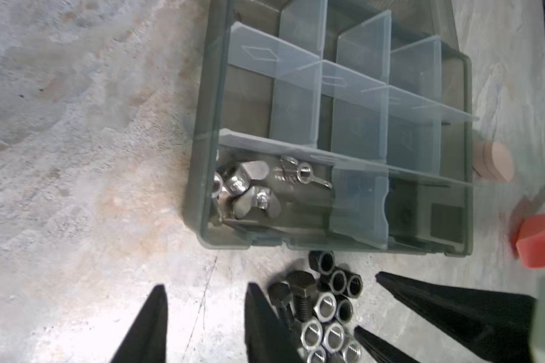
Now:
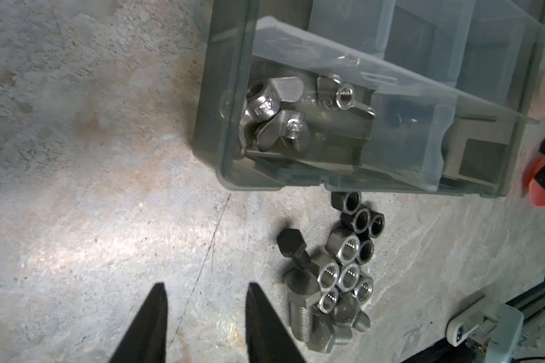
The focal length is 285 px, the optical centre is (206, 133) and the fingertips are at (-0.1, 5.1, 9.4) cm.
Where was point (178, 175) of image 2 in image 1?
[173, 241]
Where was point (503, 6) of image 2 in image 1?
[418, 100]
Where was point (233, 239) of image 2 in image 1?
[221, 297]
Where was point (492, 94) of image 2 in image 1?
[428, 166]
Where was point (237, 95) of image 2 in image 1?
[209, 179]
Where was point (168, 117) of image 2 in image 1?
[165, 195]
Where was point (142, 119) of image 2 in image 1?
[145, 198]
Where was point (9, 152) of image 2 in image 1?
[50, 225]
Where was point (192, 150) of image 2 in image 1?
[183, 220]
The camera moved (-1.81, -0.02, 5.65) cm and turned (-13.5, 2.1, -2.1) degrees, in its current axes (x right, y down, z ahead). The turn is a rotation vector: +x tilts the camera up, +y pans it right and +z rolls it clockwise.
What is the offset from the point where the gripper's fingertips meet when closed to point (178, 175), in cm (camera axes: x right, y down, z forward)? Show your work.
Same point in image 1: (173, 241)
Lens distortion: small
With the camera's turn undone = (173, 241) rotated by (13.5, -2.1, 2.1) degrees = (162, 168)
Shift in x = 162 - 178 = -16 px
Pixels from centre = 162 - 206 = -44 px
Depth = (focal length * move right - pixels from centre * move ahead) / shift = (285 * (-1.81) - (-44) * 5.65) / (-16) = (-515.85 - (-248.6)) / (-16) = -267.25 / (-16) = 16.7 cm
Right of the camera ≈ -1.6 cm
Down from the camera ≈ 2.3 cm
Offset = (right, down, depth) - fingertips = (-1.6, 2.3, 16.7) - (-0.1, 5.1, 9.4) = (-1.5, -2.8, 7.3) cm
Between the fingers? no
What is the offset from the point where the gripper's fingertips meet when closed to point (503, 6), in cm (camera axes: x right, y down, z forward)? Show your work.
Same point in image 1: (418, 100)
Lens distortion: small
With the camera's turn undone = (418, 100) rotated by (13.5, -2.1, 2.1) degrees = (415, 39)
Shift in x = 415 - 503 = -88 px
Pixels from centre = 415 - 206 = 209 px
Depth = (focal length * move right - pixels from centre * move ahead) / shift = (285 * (-1.81) - 209 * 5.65) / (-88) = (-515.85 - 1180.85) / (-88) = -1696.7 / (-88) = 19.3 cm
Right of the camera ≈ 20.2 cm
Down from the camera ≈ -8.2 cm
Offset = (right, down, depth) - fingertips = (20.2, -8.2, 19.3) - (-0.1, 5.1, 9.4) = (20.3, -13.3, 9.9) cm
Between the fingers? no
